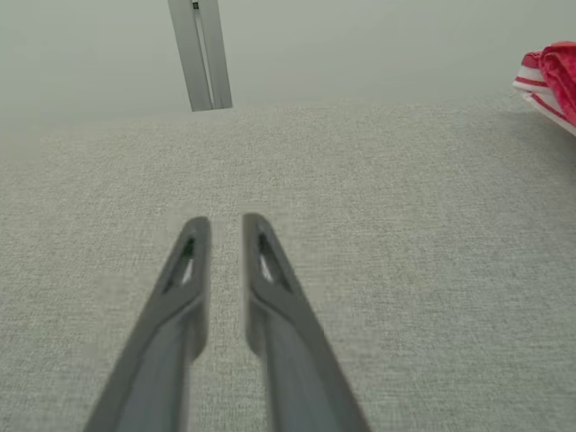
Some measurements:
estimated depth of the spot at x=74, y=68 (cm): 70
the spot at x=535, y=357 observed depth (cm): 20
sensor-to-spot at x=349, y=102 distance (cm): 43
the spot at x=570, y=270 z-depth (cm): 24
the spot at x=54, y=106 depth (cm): 75
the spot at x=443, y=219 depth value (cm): 27
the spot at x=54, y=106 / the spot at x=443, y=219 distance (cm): 73
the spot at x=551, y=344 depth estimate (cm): 21
